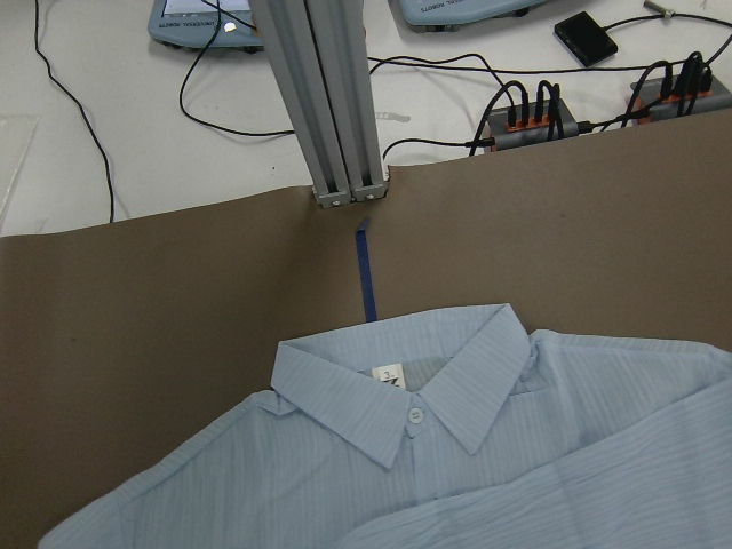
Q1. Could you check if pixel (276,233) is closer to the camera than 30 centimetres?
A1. No.

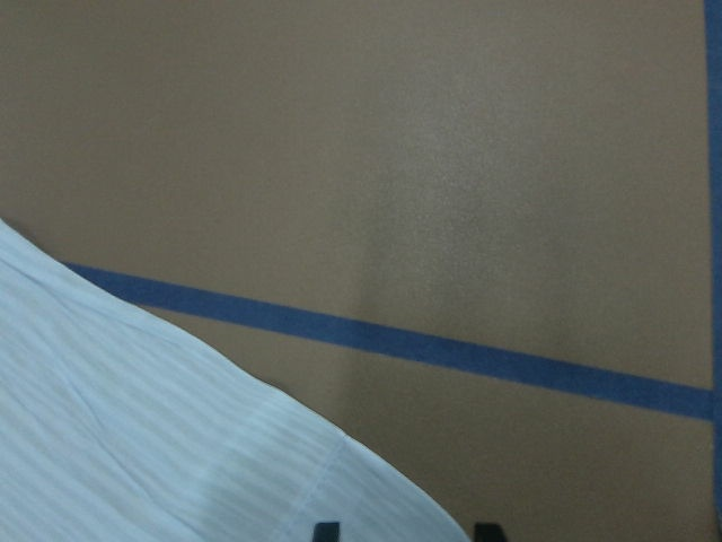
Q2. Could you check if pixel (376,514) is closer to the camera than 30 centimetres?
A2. Yes.

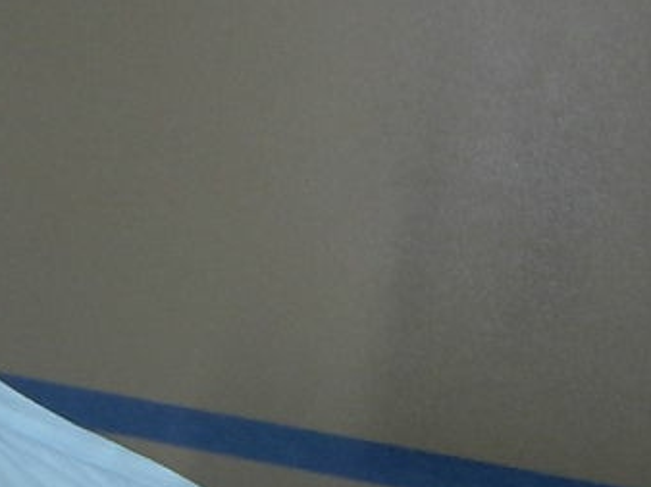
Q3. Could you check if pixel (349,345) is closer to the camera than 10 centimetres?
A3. No.

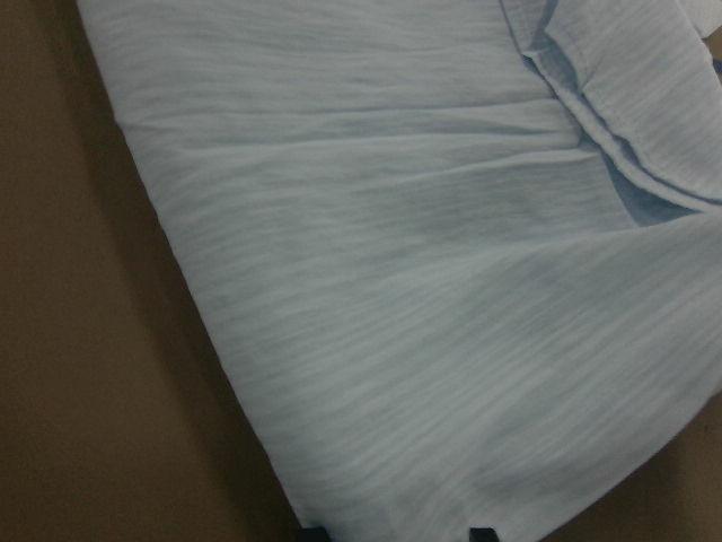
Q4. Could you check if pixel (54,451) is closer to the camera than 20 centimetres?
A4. Yes.

